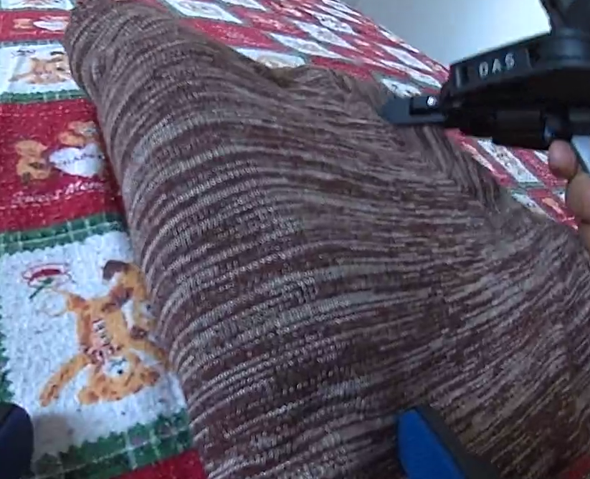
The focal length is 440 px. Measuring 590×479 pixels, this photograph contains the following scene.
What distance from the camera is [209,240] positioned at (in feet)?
0.37

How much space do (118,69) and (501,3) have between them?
1.79 metres

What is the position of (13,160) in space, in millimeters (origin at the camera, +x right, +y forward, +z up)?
(-119, 159, 37)

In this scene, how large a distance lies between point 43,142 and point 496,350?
8.08 inches

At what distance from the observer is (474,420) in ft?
0.38

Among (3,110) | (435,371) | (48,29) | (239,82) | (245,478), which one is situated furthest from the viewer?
(48,29)

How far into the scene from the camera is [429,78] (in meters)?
0.60

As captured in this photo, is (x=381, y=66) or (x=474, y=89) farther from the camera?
(x=381, y=66)

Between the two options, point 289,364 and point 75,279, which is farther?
point 75,279

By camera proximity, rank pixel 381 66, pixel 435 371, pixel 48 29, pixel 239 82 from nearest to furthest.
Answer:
pixel 435 371, pixel 239 82, pixel 48 29, pixel 381 66

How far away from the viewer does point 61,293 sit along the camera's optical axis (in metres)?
0.12

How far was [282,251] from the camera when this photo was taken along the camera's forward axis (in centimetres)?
11.3

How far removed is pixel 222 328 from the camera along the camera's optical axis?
0.10 m

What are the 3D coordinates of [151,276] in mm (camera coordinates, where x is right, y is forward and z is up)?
(-40, 117, -10)

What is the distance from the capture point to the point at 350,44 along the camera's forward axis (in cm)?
59.1

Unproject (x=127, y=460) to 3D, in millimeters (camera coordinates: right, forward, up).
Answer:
(-42, 97, -57)

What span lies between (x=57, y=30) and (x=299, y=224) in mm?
286

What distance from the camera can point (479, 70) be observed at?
0.18 meters

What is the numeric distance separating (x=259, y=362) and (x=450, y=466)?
50mm

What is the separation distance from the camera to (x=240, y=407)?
0.09 meters

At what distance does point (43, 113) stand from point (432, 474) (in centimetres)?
22.4

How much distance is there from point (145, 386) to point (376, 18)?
7.150 ft

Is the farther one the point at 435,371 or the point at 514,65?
the point at 514,65
